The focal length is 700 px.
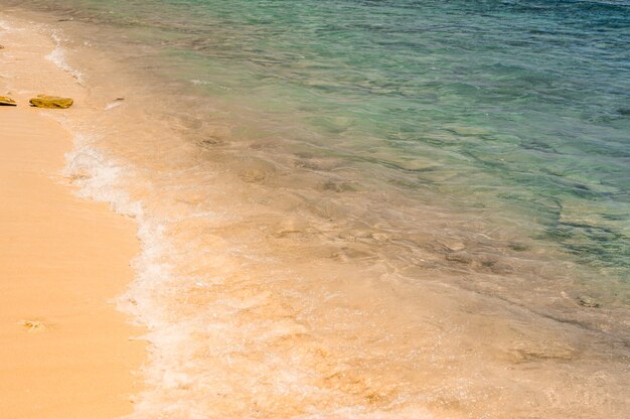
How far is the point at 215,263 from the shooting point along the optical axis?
4.61 m

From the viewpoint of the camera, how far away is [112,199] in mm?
5703

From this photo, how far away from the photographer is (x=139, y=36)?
1347 cm

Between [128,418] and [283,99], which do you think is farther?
[283,99]

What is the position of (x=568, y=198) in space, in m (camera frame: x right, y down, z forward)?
(2.24, -0.09, 6.24)

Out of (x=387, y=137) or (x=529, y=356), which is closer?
(x=529, y=356)

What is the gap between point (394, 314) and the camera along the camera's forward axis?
13.4 ft

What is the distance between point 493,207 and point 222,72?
5.85 m

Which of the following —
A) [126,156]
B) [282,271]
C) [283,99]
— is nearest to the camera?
[282,271]

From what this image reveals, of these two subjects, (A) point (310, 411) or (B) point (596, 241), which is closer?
(A) point (310, 411)

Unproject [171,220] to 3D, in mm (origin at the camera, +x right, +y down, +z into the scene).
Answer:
(-1079, 80, 5305)

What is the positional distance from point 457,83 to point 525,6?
8.93 metres

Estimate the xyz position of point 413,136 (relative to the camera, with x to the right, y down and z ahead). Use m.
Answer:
(1.09, -0.81, 7.85)

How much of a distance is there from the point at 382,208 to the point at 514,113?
3797mm

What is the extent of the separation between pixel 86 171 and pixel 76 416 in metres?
3.66

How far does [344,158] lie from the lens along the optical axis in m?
7.09

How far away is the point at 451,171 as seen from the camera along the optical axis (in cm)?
682

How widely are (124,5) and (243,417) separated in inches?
644

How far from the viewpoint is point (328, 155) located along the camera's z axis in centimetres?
719

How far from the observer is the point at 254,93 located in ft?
31.0

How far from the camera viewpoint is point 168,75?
10.3 m

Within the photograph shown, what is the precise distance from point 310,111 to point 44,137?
3.14 metres

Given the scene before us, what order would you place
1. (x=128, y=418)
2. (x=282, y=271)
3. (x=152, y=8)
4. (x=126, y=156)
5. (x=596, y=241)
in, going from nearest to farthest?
(x=128, y=418)
(x=282, y=271)
(x=596, y=241)
(x=126, y=156)
(x=152, y=8)
